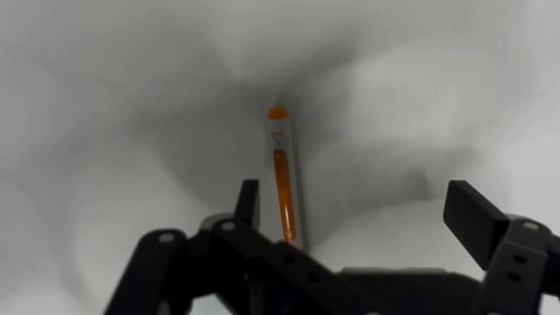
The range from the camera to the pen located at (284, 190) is 18.5 cm.
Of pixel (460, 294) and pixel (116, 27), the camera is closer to pixel (460, 294).
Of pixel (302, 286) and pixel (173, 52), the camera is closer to pixel (302, 286).
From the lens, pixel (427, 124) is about 18.9 cm away.
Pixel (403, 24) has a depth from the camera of 17.5 cm.
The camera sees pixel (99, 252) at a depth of 19.9 cm.
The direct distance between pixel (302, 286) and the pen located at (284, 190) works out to 10.4 cm.
